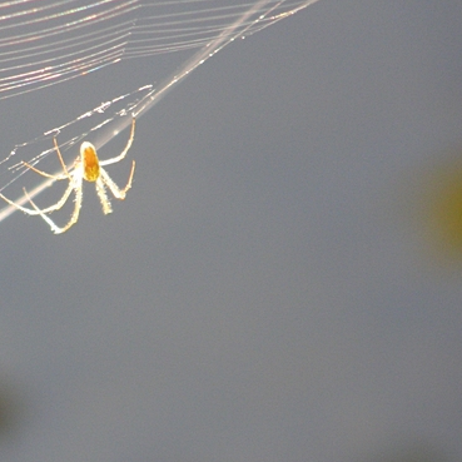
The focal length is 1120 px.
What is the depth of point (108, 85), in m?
0.158
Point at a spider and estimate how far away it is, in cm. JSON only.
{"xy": [77, 183], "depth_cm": 15.9}
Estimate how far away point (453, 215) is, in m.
0.180
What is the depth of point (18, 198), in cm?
15.6
